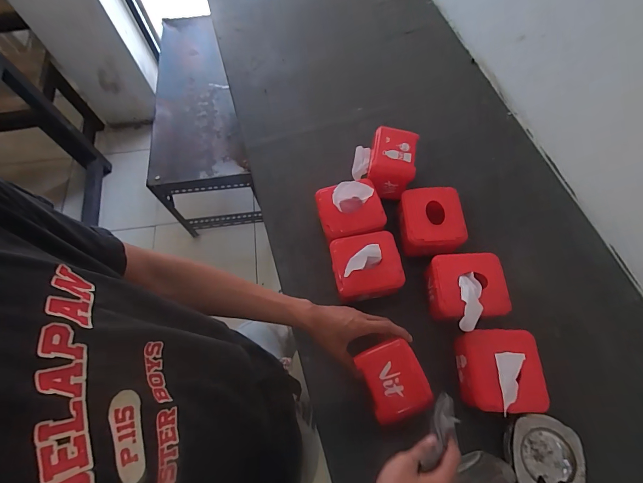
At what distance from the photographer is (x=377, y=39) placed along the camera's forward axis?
1067 millimetres

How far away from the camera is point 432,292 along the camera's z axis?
24.30 inches

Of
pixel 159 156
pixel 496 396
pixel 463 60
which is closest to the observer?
pixel 496 396

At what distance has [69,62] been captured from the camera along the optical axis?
1597mm

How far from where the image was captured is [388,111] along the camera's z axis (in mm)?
851

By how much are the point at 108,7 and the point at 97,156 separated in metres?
0.716

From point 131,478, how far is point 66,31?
6.203ft

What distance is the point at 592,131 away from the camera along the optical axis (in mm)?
824

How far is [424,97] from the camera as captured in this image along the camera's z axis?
33.24 inches

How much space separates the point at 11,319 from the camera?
34.6 cm

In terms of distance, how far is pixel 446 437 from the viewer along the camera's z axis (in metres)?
0.424

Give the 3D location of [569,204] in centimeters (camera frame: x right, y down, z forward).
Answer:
(53.8, -8.0, 72.2)

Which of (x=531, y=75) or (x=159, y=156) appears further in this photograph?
(x=159, y=156)

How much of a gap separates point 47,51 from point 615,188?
2.236 metres

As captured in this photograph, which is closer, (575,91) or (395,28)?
(575,91)

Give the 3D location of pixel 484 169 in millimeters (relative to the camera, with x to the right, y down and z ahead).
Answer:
(395, -173, 806)

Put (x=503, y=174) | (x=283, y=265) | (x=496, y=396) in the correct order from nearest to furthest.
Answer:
(x=496, y=396) < (x=283, y=265) < (x=503, y=174)

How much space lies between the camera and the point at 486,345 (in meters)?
0.562

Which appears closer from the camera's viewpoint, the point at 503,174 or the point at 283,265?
the point at 283,265

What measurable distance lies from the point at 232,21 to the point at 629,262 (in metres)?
1.258

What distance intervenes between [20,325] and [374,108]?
804 mm

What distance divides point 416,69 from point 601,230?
2.184 feet

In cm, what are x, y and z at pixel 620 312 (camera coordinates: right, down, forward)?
(56.2, 13.3, 62.7)
